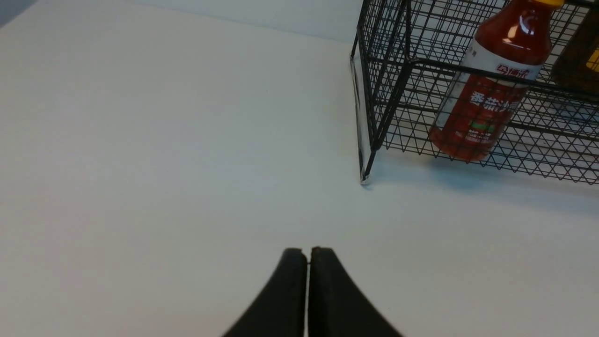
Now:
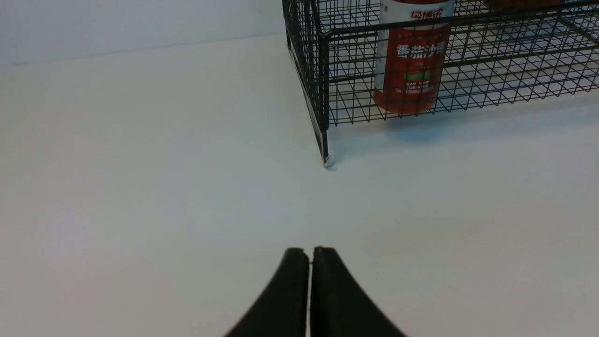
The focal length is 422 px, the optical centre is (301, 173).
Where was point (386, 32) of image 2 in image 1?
[466, 75]
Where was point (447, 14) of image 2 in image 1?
[531, 78]
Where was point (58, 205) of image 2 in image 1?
[99, 144]
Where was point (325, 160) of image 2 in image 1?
[364, 177]
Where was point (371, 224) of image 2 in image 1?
[394, 255]
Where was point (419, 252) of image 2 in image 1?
[435, 296]
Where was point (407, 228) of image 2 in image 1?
[428, 269]
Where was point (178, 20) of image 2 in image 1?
[255, 1]
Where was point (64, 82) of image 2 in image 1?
[131, 27]
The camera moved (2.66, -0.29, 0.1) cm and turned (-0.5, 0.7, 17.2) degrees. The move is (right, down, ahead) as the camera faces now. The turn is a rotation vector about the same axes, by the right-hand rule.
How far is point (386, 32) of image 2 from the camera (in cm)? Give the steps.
Same point in image 1: (466, 75)
Lens distortion: small
With the camera's turn undone = (466, 75) rotated by (0.5, -0.7, -17.2) degrees = (424, 28)
Disparity in x = 424 - 386 = 38 px
Pixels from centre = 424 - 301 = 123 px
Depth = (focal length * move right - pixels from centre * move ahead) / disparity = (422 * 2.66 - 123 * 0.1) / 38 = (1122.52 - 12.3) / 38 = 1110.22 / 38 = 29.2 cm
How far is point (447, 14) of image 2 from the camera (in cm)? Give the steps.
Same point in image 1: (531, 78)
Lens distortion: small
With the camera's turn undone = (531, 78) rotated by (0.5, -0.7, -17.2) degrees = (486, 12)
Disparity in x = 486 - 447 = 39 px
Pixels from centre = 486 - 301 = 185 px
Depth = (focal length * move right - pixels from centre * move ahead) / disparity = (422 * 2.66 - 185 * 0.1) / 39 = (1122.52 - 18.5) / 39 = 1104.02 / 39 = 28.3 cm
